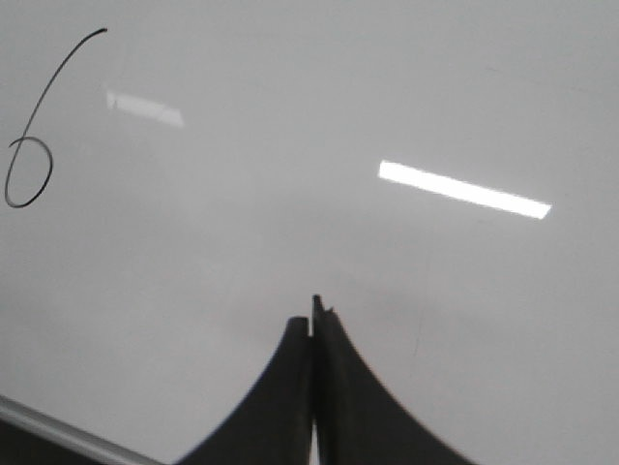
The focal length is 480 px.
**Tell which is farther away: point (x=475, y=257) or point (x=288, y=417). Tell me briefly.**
That's point (x=475, y=257).

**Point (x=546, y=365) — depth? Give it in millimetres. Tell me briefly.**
Roughly 316 mm.

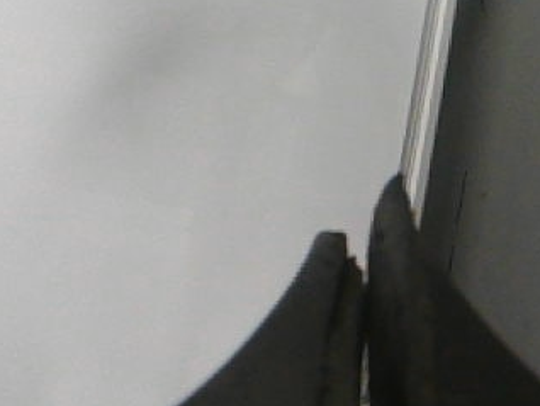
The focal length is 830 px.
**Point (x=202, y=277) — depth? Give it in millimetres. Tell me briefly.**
Roughly 349 mm.

